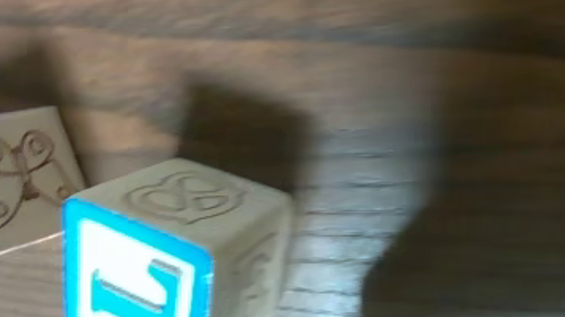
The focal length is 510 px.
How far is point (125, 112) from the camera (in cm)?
11.4
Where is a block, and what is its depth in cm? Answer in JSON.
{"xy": [177, 232], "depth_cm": 8.4}
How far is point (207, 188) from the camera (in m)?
0.10
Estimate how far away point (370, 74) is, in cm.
9.1
